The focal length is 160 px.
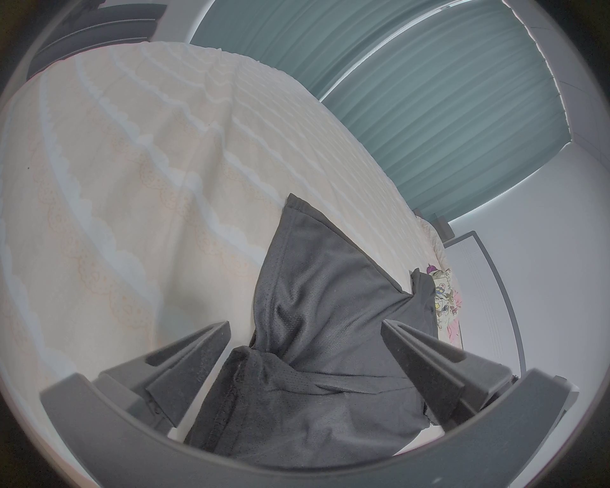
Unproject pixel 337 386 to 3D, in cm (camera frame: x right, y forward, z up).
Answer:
(3.0, 11.9, -12.9)

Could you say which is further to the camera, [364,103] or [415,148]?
[415,148]

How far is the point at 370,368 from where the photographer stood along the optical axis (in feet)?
0.522

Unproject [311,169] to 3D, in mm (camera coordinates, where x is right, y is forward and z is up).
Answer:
(11, 284, 136)

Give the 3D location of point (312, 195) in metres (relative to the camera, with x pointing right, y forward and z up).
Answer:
(0.012, 0.245, 0.073)

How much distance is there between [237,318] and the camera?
4.15 inches

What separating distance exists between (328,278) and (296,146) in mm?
257

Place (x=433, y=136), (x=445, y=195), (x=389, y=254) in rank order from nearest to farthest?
(x=389, y=254) < (x=433, y=136) < (x=445, y=195)

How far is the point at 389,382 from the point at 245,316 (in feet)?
0.710

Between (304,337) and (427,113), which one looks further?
(427,113)

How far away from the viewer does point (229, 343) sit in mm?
94

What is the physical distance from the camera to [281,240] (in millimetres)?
163

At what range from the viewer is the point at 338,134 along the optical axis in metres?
0.629

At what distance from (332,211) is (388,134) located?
1.438m

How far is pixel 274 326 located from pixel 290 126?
0.380m

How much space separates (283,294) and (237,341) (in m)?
0.052

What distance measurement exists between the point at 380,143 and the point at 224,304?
64.52 inches

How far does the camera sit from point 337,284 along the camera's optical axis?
0.602ft

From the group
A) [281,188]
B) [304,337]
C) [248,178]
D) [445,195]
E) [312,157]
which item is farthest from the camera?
[445,195]

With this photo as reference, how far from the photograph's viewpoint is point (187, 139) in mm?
132

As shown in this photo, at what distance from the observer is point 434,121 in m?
0.952

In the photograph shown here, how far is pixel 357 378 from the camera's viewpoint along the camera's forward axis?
0.139 metres
